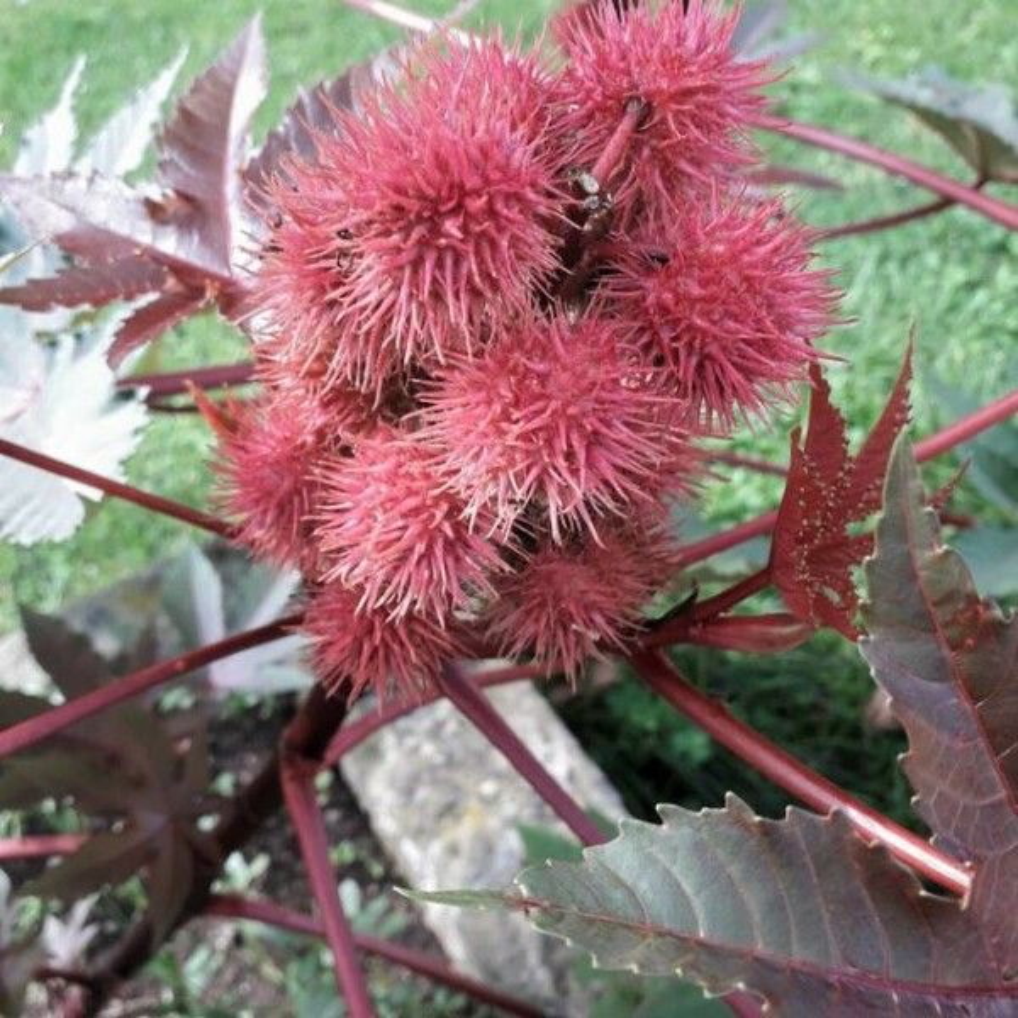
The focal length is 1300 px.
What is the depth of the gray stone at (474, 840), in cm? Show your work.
Opposite edges: (411, 712), (585, 1017)
Actual span ≈ 12.4 cm
Span in pixels = √((585 − 411)² + (1017 − 712)²) = 351 px
Depth = focal length × actual span / span in pixels = 1300 × 12.4 / 351 = 45.9 cm
